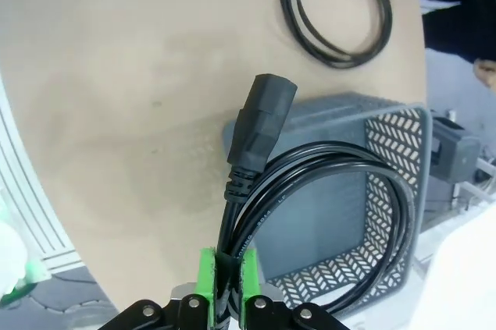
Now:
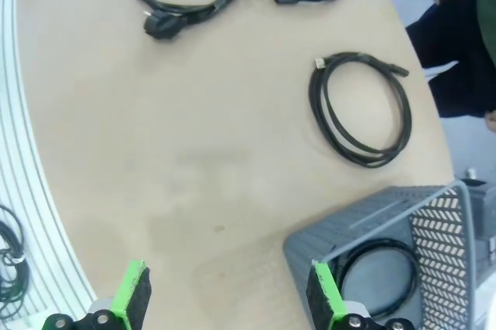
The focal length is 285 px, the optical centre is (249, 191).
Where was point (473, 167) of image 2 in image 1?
[454, 110]
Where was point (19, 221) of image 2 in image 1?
out of view
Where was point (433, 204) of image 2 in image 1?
[391, 121]
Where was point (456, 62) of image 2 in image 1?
[459, 3]
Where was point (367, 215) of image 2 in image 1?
[314, 112]
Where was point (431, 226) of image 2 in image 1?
[387, 144]
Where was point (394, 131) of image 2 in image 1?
[369, 37]
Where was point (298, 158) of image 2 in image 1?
[253, 41]
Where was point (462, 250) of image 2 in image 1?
[414, 179]
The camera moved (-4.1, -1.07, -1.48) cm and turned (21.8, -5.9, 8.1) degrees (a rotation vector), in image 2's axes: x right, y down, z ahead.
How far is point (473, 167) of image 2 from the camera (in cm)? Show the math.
Same point in image 1: (454, 110)
Lens distortion: too large to triangulate
Estimated depth ≈ 147.1 cm
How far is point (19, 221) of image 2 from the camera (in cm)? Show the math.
Same point in image 1: out of view, so can't triangulate
Estimated depth ≈ 29.5 cm
